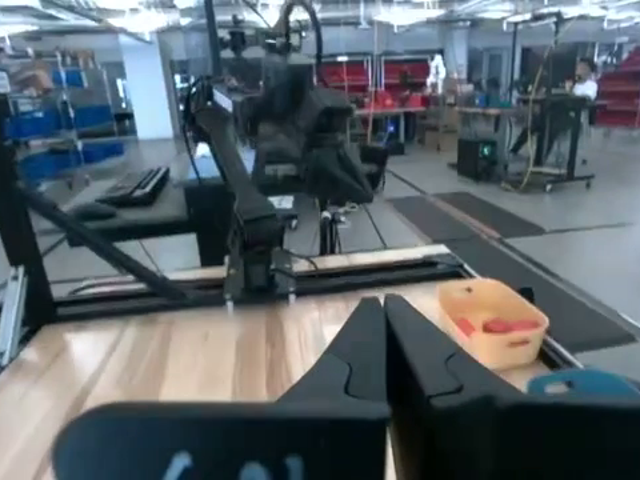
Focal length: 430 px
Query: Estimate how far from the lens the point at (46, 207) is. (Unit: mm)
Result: Estimated at 672 millimetres.
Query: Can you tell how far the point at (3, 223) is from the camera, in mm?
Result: 654 millimetres.
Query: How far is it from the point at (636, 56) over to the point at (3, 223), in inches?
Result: They're about 235.9 inches apart.
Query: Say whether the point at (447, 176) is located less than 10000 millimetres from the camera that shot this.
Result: yes
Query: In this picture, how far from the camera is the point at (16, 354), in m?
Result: The depth is 0.643 metres.
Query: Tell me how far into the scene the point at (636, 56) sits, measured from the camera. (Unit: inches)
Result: It's roughly 183.0 inches from the lens.
